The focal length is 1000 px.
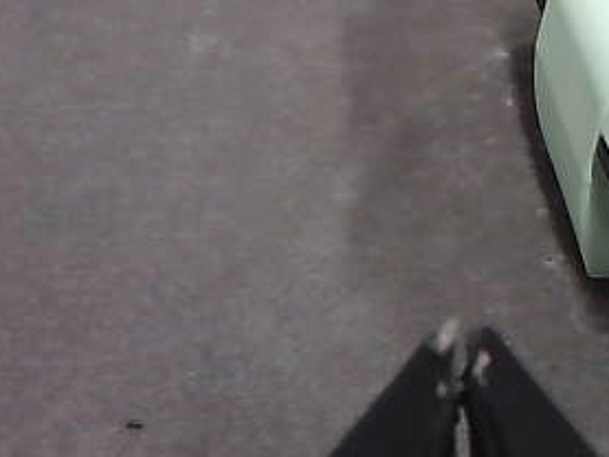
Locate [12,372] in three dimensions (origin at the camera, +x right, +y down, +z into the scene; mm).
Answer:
(-74, 36, 278)

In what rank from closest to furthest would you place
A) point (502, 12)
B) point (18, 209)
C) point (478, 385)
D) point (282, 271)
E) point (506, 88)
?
point (478, 385), point (282, 271), point (18, 209), point (506, 88), point (502, 12)

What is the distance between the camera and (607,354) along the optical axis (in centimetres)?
28.0

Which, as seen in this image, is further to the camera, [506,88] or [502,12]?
[502,12]

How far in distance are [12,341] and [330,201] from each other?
0.103 meters

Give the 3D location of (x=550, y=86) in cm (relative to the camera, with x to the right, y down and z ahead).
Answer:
(8.0, -4.6, 31.7)

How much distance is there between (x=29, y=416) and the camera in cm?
26.8

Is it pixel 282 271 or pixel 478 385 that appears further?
pixel 282 271

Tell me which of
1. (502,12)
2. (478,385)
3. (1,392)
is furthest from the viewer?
(502,12)

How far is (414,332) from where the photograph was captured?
28.7 centimetres

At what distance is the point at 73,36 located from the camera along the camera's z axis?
41.0 cm

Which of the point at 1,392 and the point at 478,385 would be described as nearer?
the point at 478,385

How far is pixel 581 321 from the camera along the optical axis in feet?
0.951

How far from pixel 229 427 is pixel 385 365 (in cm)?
4.4

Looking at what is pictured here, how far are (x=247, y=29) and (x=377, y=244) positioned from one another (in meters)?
0.142

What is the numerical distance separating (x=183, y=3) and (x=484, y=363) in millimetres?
352

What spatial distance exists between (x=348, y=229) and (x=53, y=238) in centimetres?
8.8

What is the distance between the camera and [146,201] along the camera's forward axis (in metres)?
0.331

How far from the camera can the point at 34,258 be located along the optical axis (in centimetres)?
31.1

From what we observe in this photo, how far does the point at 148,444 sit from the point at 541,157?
0.561ft

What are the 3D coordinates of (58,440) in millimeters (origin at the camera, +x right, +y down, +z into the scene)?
(-58, 50, 262)

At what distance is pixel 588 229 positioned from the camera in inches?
11.29

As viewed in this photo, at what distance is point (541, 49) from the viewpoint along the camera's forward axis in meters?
0.329
